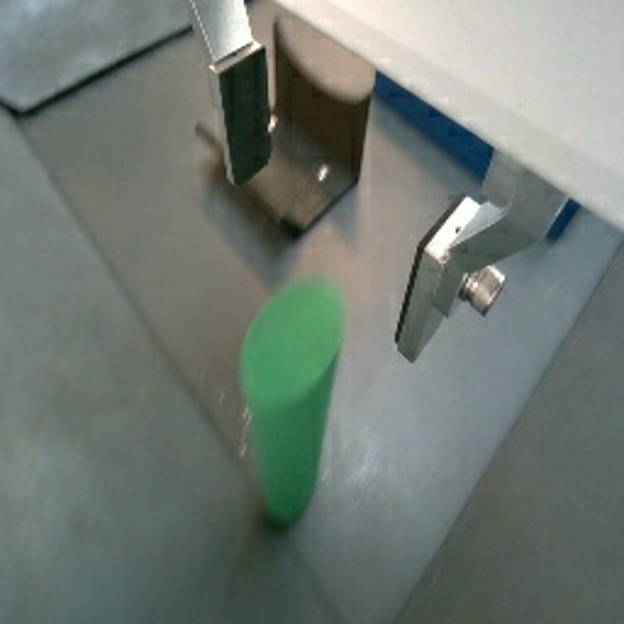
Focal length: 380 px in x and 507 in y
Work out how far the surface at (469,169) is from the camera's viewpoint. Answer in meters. The camera is 0.389 m from the surface at (469,169).
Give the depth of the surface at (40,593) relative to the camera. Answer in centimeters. Its depth is about 14.7 cm.
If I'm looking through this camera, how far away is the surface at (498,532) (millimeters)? Roughly 222 mm.
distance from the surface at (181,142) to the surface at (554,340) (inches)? It's about 14.9 in.
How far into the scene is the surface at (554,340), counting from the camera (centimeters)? Maybe 31.1 cm.
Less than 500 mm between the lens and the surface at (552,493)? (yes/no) Yes
